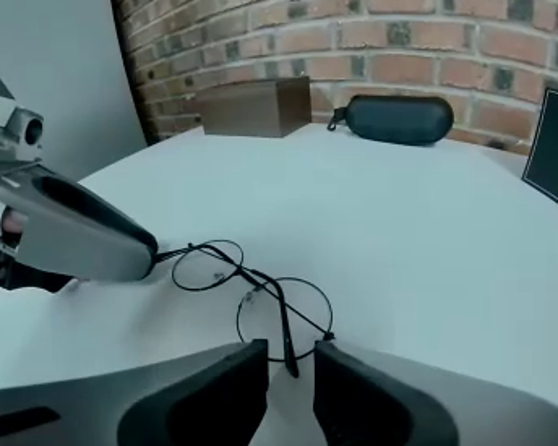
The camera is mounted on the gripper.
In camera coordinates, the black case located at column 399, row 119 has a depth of 0.314 m.
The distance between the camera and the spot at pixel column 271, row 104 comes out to 0.384 m.
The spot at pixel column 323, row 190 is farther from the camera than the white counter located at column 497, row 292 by 0.131 m.
